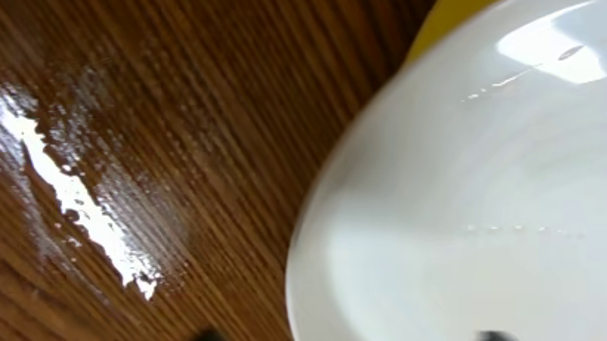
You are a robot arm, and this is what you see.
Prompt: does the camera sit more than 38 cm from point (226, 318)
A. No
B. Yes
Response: A

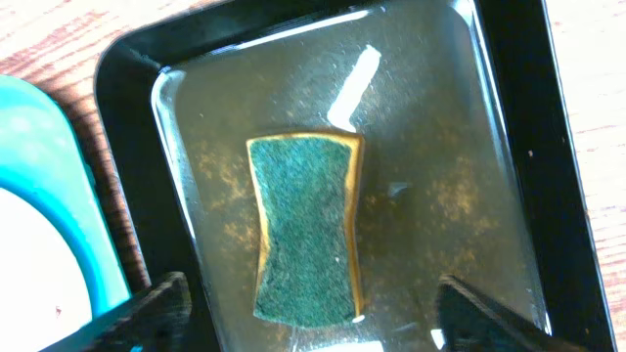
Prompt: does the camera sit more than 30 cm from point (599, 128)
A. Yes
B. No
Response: B

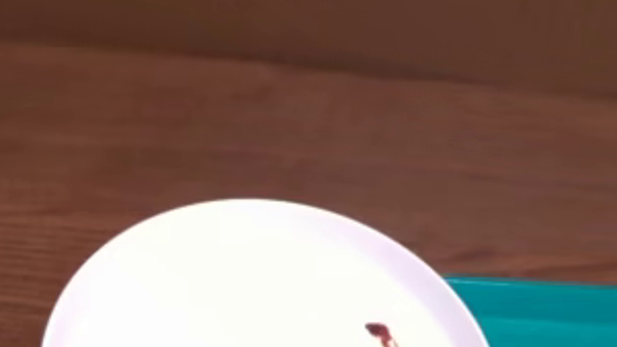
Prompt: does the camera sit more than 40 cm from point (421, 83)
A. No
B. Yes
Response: B

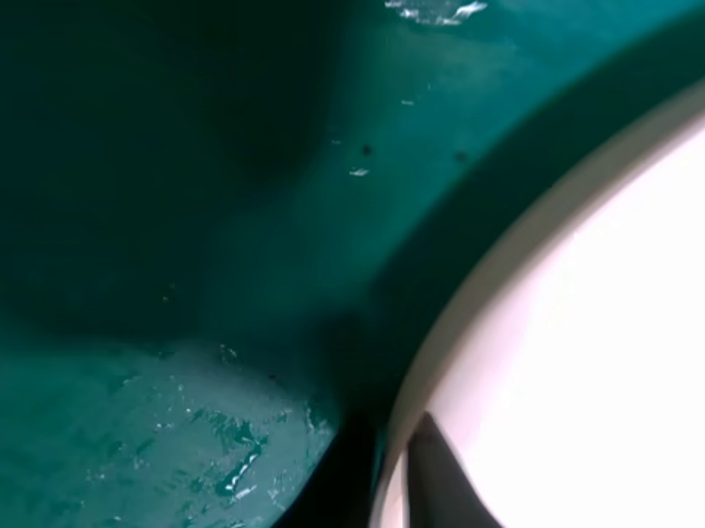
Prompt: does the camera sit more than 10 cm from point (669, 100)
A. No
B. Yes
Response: A

